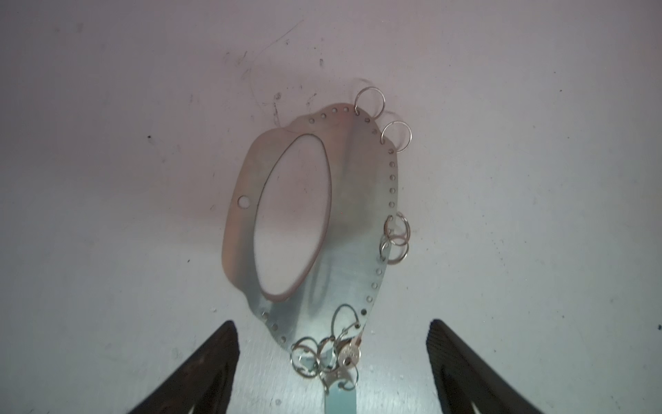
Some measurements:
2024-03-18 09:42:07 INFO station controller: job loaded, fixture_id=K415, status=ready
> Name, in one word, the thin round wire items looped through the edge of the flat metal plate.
Rings
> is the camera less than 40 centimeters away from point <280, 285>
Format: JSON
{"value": true}
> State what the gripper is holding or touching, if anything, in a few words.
Nothing
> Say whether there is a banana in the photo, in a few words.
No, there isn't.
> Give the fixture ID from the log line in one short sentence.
The fixture ID is K415.
